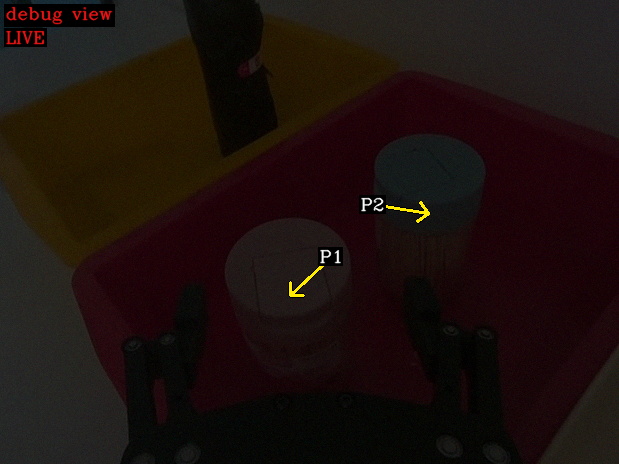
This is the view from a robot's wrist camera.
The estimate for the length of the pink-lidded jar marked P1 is 7 centimetres.
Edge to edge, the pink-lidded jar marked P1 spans 5 centimetres.
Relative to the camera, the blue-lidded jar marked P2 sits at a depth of 21 centimetres.
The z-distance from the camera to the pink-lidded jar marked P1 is 17 centimetres.
